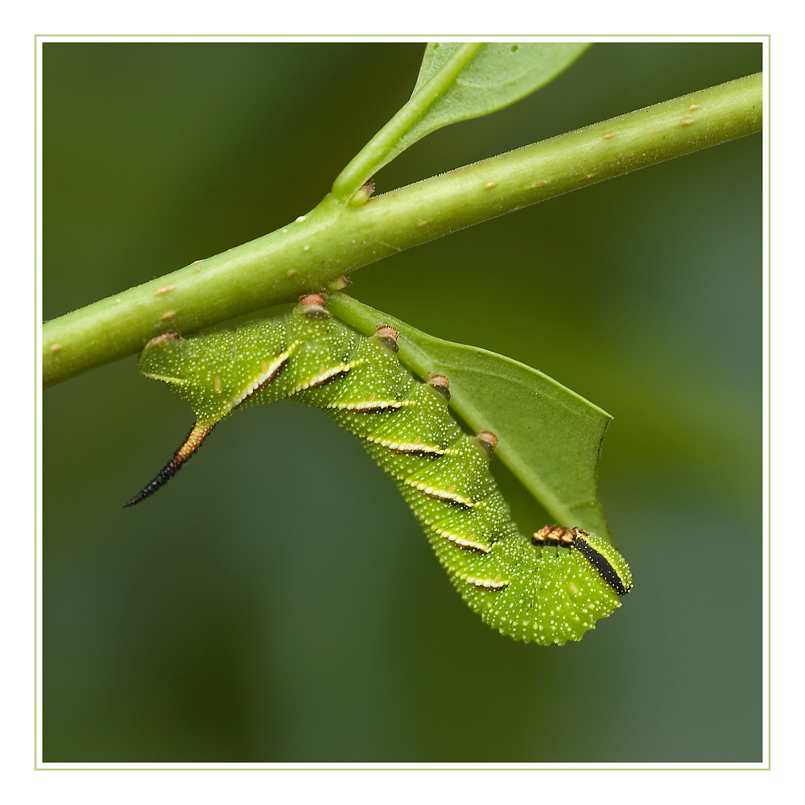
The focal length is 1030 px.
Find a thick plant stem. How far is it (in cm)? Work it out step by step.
Position in the image: (390, 228)
Endpoints: (43, 348), (757, 92)
Span in pixels = √((757 − 43)² + (348 − 92)²) = 759 px
True span ≈ 5.4 cm
Depth = focal length × true span / span in pixels = 1030 × 5.4 / 759 = 7.3 cm
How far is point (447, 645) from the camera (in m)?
0.109
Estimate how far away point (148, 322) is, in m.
0.073
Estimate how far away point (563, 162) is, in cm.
7.4
